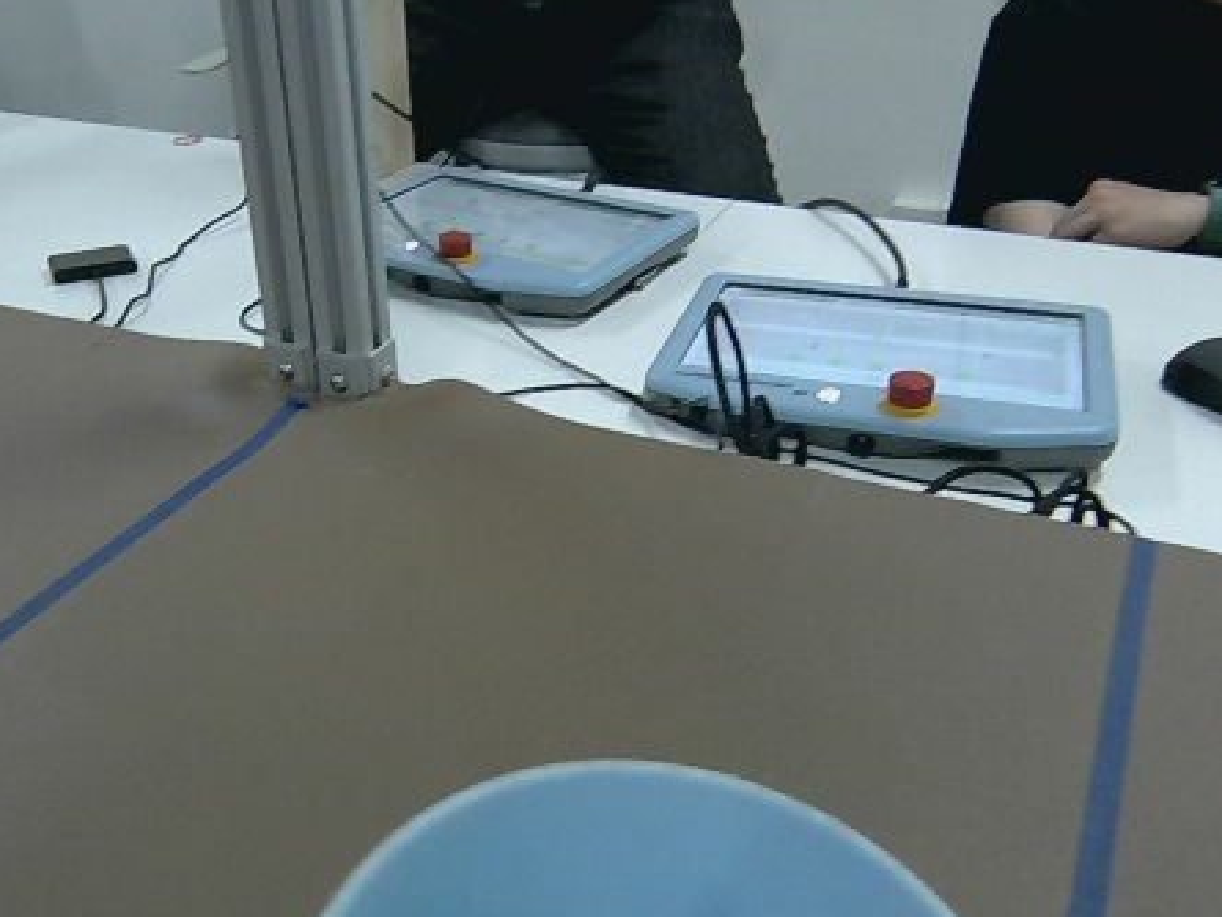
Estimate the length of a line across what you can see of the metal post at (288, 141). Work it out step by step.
Physical size ≈ 6.4 cm
Edges: (244, 145), (372, 134)
Apparent size = √((372 − 244)² + (145 − 134)²) = 128 px
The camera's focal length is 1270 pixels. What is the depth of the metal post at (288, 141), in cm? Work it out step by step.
Distance from the camera = focal length × physical size / apparent size = 1270 × 6.4 / 128 = 63.5 cm
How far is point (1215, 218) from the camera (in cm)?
116.1
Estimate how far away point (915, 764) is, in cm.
42.4
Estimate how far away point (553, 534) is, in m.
0.55
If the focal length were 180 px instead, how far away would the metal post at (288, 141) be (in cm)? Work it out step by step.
Distance from the camera = focal length × physical size / apparent size = 180 × 6.4 / 128 = 9.0 cm
